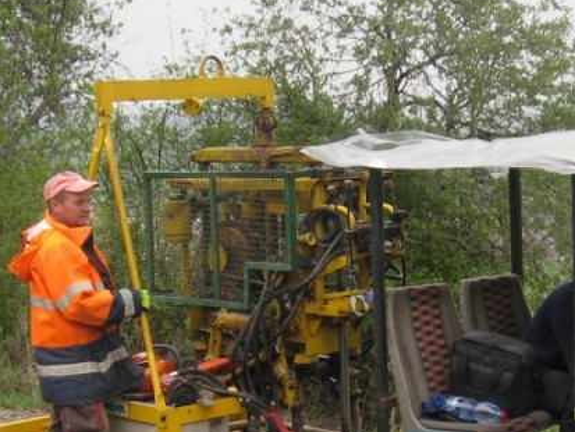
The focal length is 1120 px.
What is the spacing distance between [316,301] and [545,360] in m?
1.48

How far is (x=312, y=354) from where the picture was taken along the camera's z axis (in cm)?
702

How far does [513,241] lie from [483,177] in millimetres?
6493

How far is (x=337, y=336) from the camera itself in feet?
23.3

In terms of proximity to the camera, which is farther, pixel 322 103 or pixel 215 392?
pixel 322 103

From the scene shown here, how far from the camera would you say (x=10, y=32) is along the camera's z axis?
17.8m

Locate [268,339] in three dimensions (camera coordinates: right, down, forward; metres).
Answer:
(-0.12, 0.79, 7.15)

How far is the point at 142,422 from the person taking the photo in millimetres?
6840

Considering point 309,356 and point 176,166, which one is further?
point 176,166

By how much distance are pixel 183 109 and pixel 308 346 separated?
1697 mm

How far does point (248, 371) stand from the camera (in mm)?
7397

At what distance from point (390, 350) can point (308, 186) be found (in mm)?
1193

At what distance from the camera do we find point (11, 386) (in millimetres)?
12784

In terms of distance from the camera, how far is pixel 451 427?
19.5 ft

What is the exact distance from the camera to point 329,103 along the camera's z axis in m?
14.5

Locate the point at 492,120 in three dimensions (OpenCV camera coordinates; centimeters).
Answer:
(256, -120, 1391)

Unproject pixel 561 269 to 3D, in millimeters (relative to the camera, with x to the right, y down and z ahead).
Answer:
(3370, 650, 13470)

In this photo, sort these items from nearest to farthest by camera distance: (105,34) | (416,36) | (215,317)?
1. (215,317)
2. (416,36)
3. (105,34)

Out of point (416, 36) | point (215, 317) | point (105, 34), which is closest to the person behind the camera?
point (215, 317)

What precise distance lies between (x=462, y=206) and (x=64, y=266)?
7.68 metres

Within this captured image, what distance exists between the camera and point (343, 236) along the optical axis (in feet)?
21.9

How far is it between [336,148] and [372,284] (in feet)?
2.90

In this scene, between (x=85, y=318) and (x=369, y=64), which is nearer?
(x=85, y=318)
